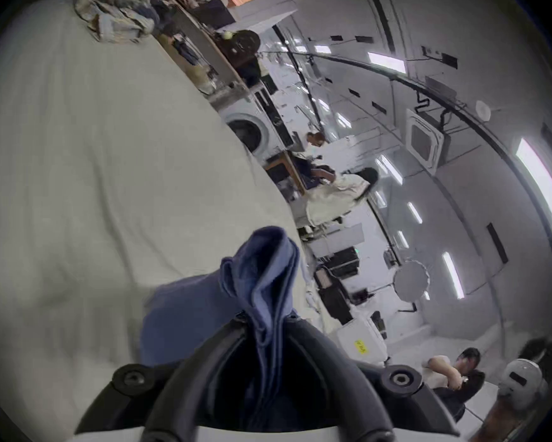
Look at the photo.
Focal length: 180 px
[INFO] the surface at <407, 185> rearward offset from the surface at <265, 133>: 4.10 m.
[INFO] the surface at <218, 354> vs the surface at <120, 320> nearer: The surface at <218, 354>.
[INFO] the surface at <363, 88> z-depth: 5.75 m.
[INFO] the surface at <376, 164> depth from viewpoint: 6.84 m.
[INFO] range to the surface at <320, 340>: 0.07 m.
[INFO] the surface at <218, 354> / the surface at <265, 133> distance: 1.50 m.
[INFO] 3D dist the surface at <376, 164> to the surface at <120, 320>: 8.49 m.
